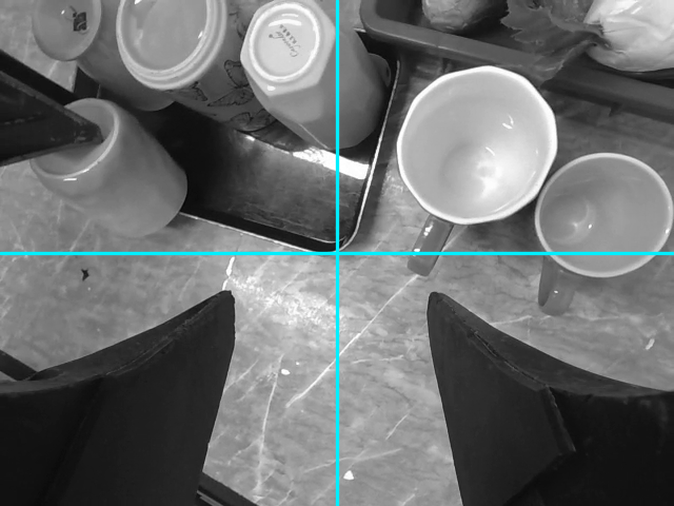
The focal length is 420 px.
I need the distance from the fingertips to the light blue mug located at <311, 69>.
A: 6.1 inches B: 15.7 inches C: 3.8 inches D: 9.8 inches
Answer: A
